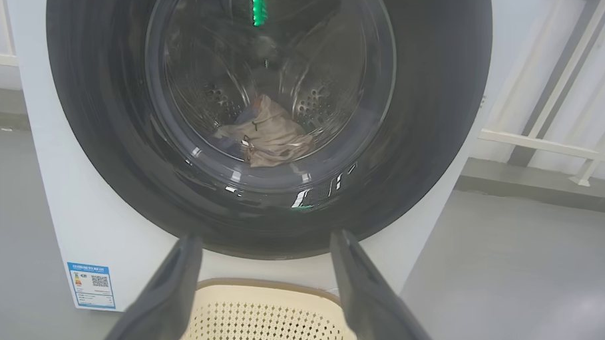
Tell me the distance from the viewpoint to pixel column 267, row 138. [m] -> Around 0.534 m.
Given pixel column 604, row 169 and pixel column 3, row 149, return the one farther from the camera. -> Pixel column 604, row 169.
How far away does pixel column 309, row 20 sit from the point where this was shot, in m? -> Around 0.407 m.
